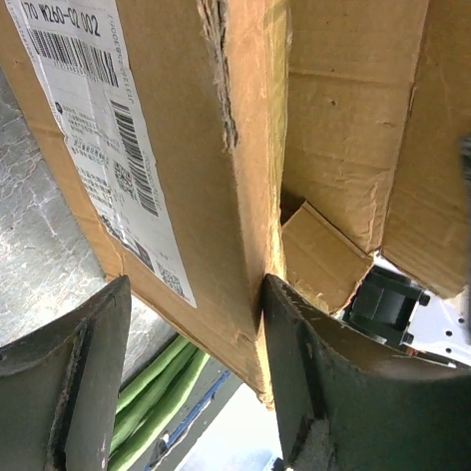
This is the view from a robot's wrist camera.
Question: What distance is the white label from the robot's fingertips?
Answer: 3.7 inches

